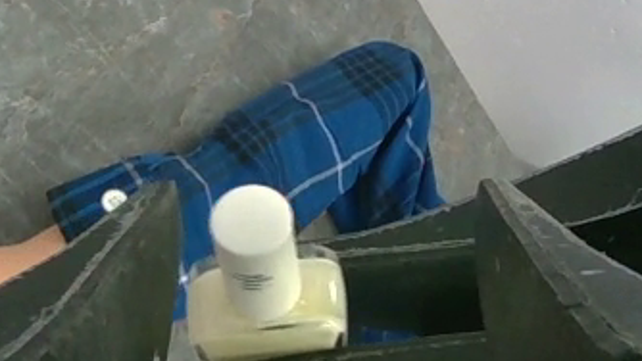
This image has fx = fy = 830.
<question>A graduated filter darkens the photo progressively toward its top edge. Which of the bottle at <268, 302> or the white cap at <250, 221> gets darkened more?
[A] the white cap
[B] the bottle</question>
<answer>A</answer>
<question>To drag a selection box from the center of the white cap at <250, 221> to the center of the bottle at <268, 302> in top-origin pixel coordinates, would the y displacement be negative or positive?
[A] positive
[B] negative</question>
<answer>A</answer>
